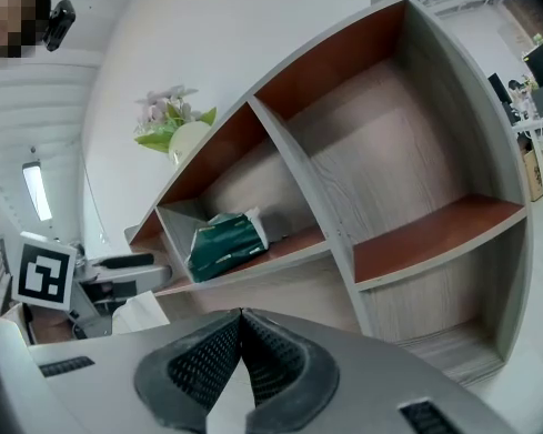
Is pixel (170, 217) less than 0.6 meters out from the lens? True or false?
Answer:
True
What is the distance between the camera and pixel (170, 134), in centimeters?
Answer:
28.4 centimeters
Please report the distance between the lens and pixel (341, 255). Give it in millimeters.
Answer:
195 millimeters
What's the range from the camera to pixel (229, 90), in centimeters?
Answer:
33.2 centimeters
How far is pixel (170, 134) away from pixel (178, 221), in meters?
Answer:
0.198 meters
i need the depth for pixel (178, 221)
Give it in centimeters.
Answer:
36.4 centimeters
